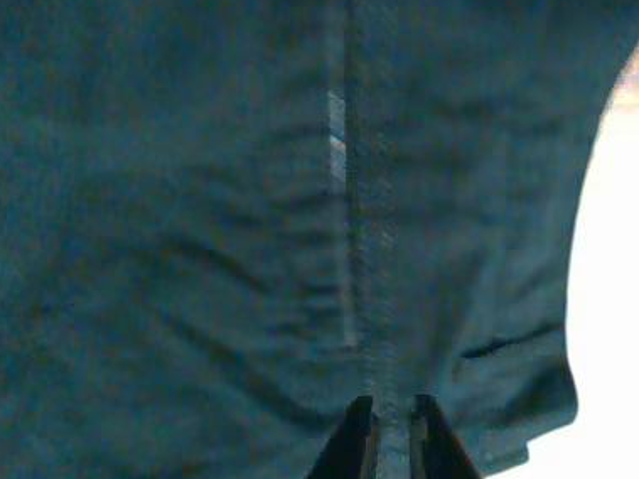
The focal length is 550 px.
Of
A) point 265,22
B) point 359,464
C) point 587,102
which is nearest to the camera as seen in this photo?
point 359,464

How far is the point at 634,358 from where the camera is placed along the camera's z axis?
264mm

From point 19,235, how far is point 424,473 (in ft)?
0.586

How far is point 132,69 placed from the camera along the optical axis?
191mm

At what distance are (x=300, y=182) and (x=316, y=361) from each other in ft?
0.248

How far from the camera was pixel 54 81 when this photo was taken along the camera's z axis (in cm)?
18.9

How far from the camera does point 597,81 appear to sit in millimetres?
215

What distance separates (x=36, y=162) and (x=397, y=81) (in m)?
0.127

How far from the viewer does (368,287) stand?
22.4 cm

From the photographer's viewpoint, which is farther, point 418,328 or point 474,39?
point 418,328

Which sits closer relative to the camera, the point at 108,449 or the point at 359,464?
the point at 359,464

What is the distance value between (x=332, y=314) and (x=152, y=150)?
92 mm

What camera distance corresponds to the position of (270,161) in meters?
0.207

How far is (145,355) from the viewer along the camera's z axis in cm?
22.1

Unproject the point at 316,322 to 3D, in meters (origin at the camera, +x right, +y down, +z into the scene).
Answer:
(-0.001, 0.034, 0.227)

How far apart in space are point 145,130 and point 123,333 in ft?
0.251

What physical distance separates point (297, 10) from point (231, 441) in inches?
6.70

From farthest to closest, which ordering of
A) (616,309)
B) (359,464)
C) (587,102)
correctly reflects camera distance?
(616,309) > (587,102) > (359,464)

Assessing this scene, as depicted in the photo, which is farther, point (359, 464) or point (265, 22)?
point (265, 22)

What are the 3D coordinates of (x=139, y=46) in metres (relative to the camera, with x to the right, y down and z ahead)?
(-0.059, -0.064, 0.189)

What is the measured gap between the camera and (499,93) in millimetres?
211

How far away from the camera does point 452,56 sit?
20.4cm

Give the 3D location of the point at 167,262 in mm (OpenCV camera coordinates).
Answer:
(-55, 8, 213)
